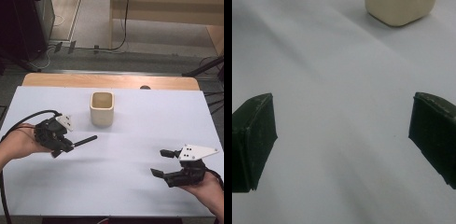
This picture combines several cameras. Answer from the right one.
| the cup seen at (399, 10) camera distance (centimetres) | 27.0 |
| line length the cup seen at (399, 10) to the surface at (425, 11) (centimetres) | 4.9 |
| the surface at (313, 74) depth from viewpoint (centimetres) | 24.7 |
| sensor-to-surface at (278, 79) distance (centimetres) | 24.5 |
